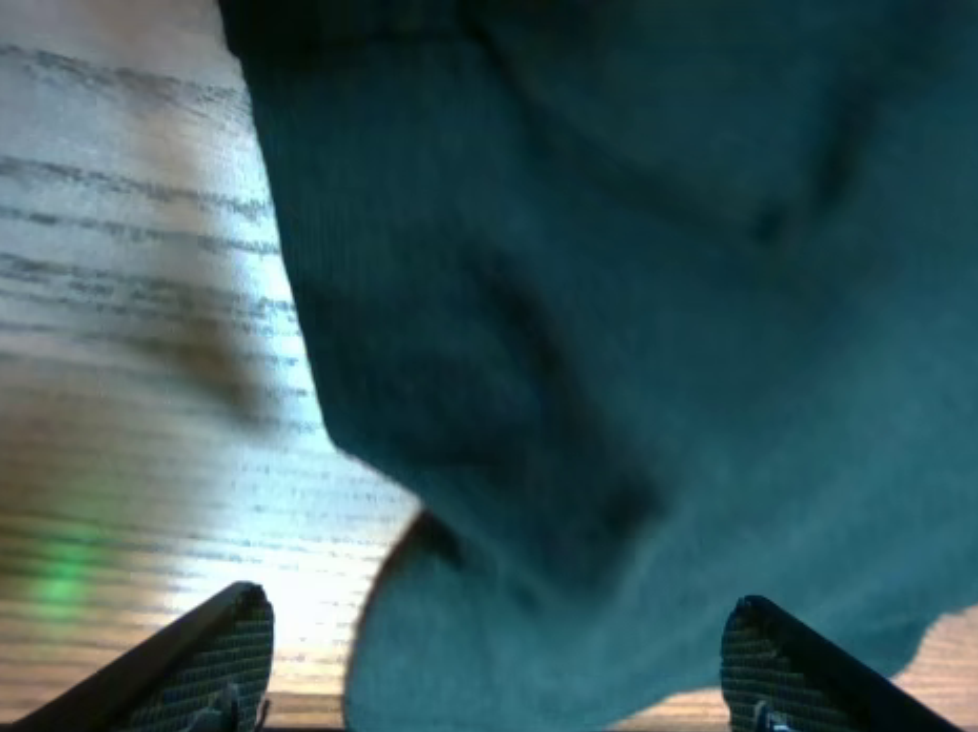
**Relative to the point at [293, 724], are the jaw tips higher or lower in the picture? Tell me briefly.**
In the picture, the jaw tips appear higher than the point at [293, 724].

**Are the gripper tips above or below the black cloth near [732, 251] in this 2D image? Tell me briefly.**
In the 2D image, the gripper tips are below the black cloth near [732, 251].

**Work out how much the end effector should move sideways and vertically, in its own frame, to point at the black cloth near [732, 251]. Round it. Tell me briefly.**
You'd move 0.03m right and 0.05m up.

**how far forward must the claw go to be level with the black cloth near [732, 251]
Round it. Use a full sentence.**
Counting only the direction the gripper points, the black cloth near [732, 251] is ahead of the jaw tips by 0.02m.

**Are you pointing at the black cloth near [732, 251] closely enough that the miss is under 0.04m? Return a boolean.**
false

